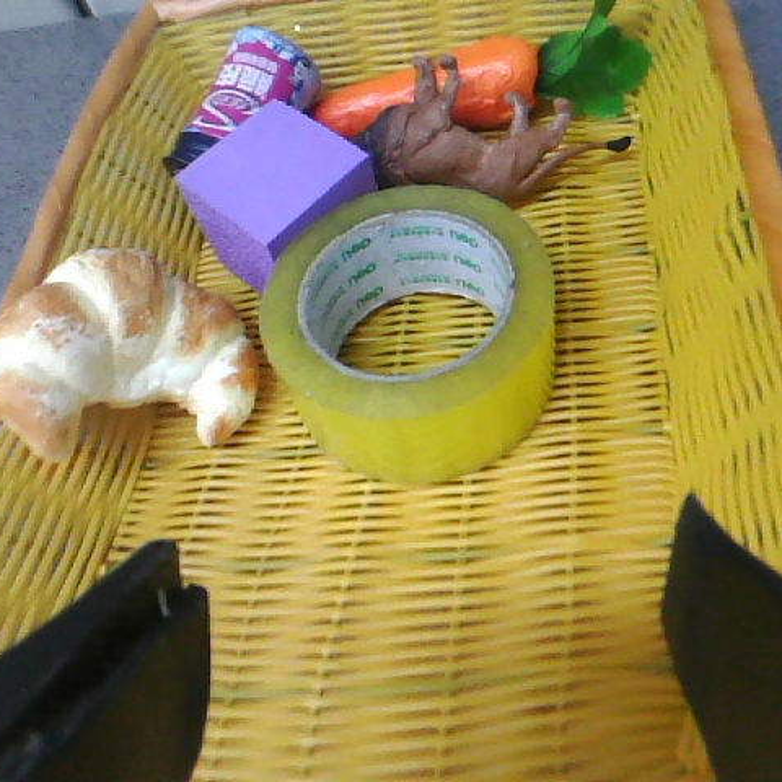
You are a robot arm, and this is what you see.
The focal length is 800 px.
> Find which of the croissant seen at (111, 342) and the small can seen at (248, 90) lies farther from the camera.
the small can
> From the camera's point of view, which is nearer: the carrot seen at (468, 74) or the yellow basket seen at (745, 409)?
the yellow basket
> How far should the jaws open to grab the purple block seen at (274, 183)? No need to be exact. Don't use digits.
three inches
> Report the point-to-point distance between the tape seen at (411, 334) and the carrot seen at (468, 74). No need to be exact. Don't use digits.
five inches
